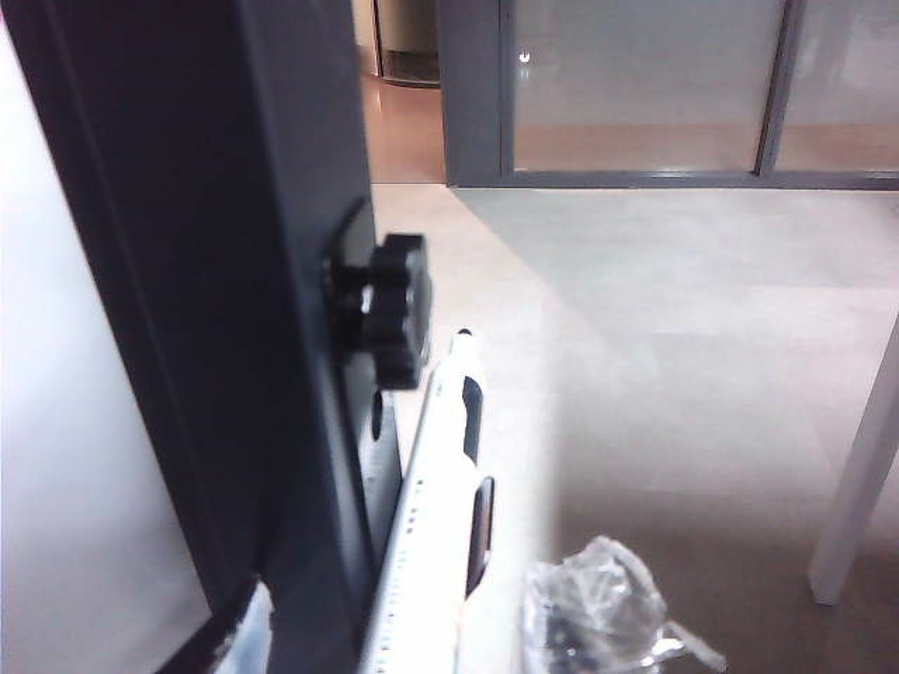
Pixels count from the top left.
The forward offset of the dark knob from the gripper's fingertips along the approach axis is 0.6 inches.
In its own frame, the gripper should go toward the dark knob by 0.0 inches to the right and 1.5 inches up.
